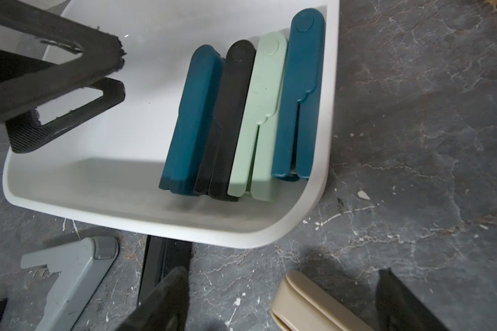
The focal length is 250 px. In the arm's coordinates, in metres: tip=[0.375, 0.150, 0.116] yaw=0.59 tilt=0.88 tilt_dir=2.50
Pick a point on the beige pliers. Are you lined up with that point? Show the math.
Beige pliers: at (323, 316)
Where the gripper would land, going straight down: (338, 258)
Gap right in the picture ≈ -0.005 m
Gap up in the picture ≈ -0.028 m
Picture right, in the arm's axes = (cos(yaw), sin(yaw)) = (cos(0.59), sin(0.59)) = (0.831, 0.556)
Picture up, in the arm's axes = (-sin(yaw), cos(yaw)) = (-0.556, 0.831)
Move = gap right * picture right + gap up * picture up = -0.005 * (0.831, 0.556) + (-0.028) * (-0.556, 0.831) = (0.011, -0.026) m
New position = tip + move = (0.375, 0.150) + (0.011, -0.026) = (0.386, 0.124) m
Length of the move = sqrt(0.011^2 + (-0.026)^2) = 0.028 m
Lined up (within 0.02 m)? 0.028 >= 0.02, so no
